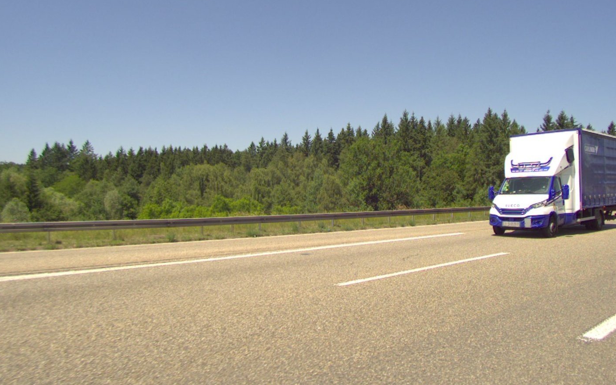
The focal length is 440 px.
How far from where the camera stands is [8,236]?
47.6 feet

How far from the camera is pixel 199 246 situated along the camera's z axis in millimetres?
12954

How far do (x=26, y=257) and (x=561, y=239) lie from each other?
1530 cm

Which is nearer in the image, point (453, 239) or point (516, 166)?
point (453, 239)

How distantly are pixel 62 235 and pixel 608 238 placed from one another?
60.4 feet

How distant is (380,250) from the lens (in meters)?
11.2

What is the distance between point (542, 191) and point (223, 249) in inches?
443

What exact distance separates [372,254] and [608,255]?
17.9ft

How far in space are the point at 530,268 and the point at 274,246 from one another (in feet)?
21.1

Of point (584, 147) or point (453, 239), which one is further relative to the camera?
point (584, 147)

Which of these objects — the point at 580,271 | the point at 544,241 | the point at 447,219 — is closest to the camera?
the point at 580,271

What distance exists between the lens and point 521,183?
56.8 feet

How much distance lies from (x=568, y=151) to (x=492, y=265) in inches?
374

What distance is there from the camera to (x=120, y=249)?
12411mm

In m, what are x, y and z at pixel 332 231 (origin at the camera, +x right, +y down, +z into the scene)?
(1.03, 1.64, 18.89)

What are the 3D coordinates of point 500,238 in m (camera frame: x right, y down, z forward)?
(6.26, 1.44, 14.27)

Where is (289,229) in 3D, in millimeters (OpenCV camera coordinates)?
(-798, 1539, 18601)

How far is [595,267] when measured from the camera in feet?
28.4

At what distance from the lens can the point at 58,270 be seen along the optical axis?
8.12 meters

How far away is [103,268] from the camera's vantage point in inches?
333

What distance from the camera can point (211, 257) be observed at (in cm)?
1008

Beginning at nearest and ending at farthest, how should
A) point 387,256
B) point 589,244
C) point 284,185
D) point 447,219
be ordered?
1. point 387,256
2. point 589,244
3. point 447,219
4. point 284,185

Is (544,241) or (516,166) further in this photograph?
(516,166)
